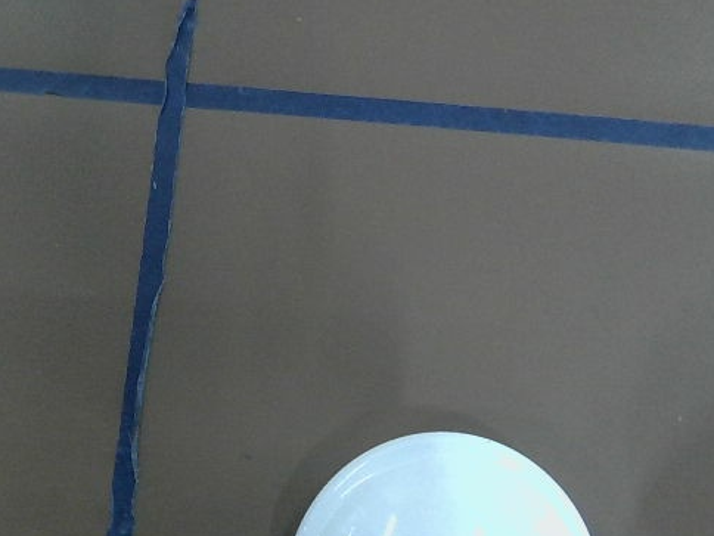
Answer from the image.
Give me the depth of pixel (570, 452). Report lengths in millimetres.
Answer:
242 mm.
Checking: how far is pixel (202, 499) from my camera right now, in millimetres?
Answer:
248 mm.
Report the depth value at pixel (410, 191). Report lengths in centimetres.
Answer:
26.0 cm.
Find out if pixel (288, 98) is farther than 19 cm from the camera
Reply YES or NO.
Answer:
YES.
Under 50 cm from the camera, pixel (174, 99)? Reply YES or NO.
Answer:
YES.
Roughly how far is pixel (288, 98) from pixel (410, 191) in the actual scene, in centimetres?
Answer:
5.9 cm.
